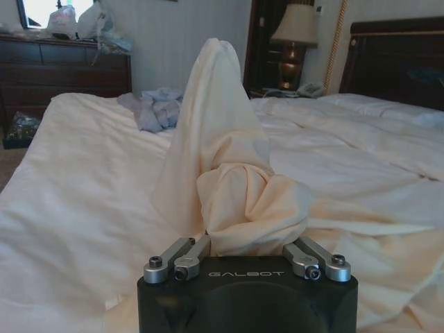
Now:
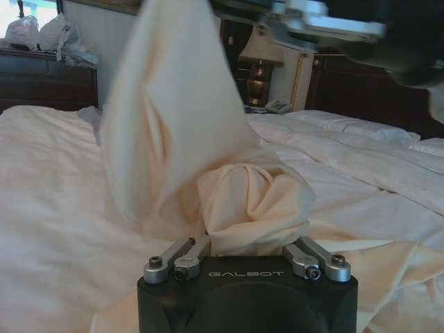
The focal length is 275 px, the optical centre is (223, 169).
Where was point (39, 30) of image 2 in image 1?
[77, 19]
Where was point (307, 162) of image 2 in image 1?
[343, 148]
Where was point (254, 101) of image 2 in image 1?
[286, 85]
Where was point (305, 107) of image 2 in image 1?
[340, 91]
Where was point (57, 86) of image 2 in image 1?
[95, 73]
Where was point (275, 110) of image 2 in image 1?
[307, 94]
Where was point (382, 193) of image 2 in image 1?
[422, 180]
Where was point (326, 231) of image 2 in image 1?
[363, 215]
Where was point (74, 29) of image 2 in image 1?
[109, 16]
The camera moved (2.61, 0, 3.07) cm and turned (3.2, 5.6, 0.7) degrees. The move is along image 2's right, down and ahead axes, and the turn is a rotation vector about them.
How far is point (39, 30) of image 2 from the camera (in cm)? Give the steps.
Match in image 1: (77, 19)
Lens distortion: small
Corrected for the turn = (77, 19) rotated by (-3.2, -5.6, -0.7) degrees = (44, 32)
Disparity in x = 44 - 39 = 5 px, too small to triangulate
Depth by eye ≈ 244.2 cm
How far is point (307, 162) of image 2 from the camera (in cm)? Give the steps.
Match in image 1: (343, 148)
Lens distortion: small
Corrected for the turn = (343, 148) rotated by (-3.2, -5.6, -0.7) degrees = (312, 163)
Disparity in x = 312 - 307 = 5 px, too small to triangulate
Depth by eye ≈ 100.3 cm
